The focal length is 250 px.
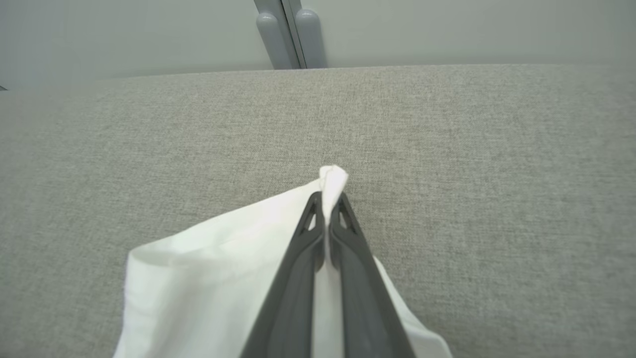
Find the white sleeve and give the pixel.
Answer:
[218, 258]

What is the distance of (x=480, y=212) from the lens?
126mm

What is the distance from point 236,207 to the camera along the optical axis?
14.3cm

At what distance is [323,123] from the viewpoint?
0.548 ft

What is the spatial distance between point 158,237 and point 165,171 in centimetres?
4.6

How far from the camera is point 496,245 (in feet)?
0.39

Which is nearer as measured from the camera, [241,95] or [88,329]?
[88,329]

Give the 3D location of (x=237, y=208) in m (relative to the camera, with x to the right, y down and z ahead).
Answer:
(-0.045, 0.018, 0.142)

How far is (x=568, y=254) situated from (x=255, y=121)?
19.4cm

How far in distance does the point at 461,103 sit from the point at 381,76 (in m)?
0.06

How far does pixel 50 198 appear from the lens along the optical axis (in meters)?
0.17

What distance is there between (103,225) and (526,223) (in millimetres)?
241

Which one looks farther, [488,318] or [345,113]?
[345,113]

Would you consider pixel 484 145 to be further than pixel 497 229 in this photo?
Yes

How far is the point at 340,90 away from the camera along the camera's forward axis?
0.591ft

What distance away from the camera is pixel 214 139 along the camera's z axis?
17.2cm

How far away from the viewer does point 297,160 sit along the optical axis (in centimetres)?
15.5

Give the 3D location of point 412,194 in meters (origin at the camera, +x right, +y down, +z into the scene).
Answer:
(0.053, 0.009, 0.135)
